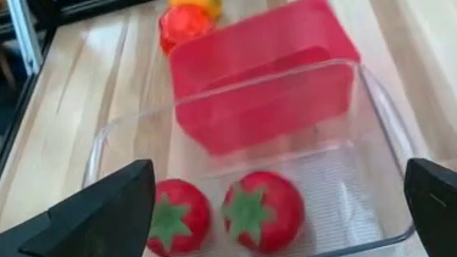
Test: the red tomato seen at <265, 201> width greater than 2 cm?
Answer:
yes
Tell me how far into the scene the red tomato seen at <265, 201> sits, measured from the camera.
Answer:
29.7 cm
